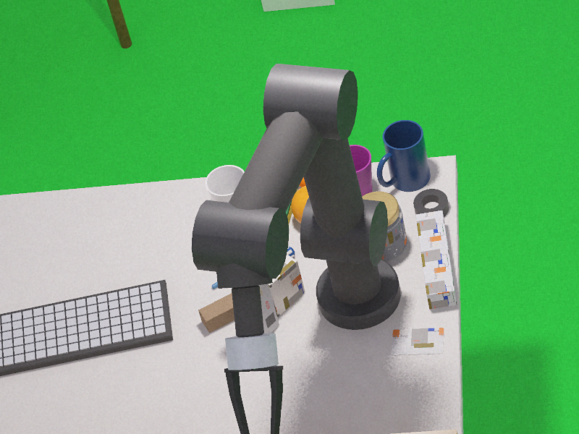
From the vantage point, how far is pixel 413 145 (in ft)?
12.51

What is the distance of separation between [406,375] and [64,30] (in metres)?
1.98

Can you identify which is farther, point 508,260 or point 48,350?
point 508,260

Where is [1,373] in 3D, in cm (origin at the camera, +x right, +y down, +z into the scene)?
(-49.1, 26.7, 376.1)

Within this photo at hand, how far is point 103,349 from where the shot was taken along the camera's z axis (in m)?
3.75

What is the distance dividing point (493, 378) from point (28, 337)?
1065 mm

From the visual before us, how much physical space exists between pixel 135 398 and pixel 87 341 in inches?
5.82

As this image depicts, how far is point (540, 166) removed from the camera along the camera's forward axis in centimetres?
476.9

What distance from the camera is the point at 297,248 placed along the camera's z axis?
3.85 m

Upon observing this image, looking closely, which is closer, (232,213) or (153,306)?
(232,213)

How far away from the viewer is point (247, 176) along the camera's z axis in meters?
3.32

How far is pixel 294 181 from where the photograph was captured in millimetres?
3321

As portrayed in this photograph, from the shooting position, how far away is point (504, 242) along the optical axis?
464.4cm

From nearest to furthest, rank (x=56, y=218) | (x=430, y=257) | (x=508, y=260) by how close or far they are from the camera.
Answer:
(x=430, y=257) → (x=56, y=218) → (x=508, y=260)

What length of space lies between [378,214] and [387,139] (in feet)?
1.00

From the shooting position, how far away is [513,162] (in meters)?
4.79

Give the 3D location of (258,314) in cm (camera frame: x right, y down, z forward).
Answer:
(-4.7, 14.6, 330.6)
